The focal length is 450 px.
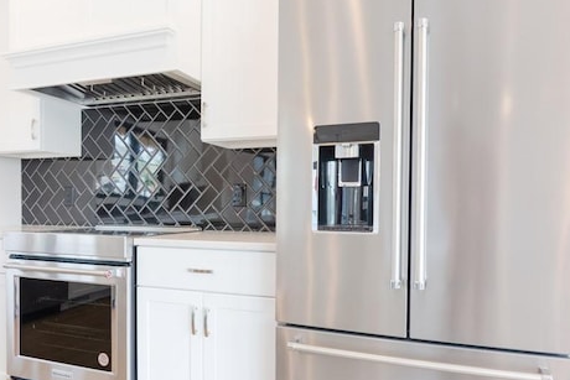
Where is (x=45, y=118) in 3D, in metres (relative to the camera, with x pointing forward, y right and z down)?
(2.77, -1.48, -0.44)

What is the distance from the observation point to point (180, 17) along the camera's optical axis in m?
2.22

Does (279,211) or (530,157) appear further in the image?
(279,211)

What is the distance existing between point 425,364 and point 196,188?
1676mm

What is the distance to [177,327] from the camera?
197 cm

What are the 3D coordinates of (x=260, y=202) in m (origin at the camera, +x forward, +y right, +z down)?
(2.53, -0.14, 0.07)

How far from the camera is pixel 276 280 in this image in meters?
1.63

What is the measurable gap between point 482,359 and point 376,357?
1.03ft

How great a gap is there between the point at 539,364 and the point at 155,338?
4.90 ft

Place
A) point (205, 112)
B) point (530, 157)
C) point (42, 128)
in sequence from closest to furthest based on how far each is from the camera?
point (530, 157) → point (205, 112) → point (42, 128)

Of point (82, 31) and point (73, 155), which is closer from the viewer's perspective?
point (82, 31)

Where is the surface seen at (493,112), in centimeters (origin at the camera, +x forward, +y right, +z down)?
(139, 61, -23)

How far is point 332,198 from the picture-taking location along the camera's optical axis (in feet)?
5.19

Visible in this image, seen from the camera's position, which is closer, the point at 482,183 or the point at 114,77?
the point at 482,183

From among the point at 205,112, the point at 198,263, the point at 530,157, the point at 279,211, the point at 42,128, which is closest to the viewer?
the point at 530,157

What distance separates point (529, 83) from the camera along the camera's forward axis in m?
1.37

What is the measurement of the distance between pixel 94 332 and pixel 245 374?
78 cm

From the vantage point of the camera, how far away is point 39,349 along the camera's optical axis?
7.19ft

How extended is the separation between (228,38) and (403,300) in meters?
1.52

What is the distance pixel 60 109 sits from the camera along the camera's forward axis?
9.41 ft

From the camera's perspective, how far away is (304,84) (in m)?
1.61

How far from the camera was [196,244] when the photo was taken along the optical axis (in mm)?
1931

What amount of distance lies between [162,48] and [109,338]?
54.5 inches
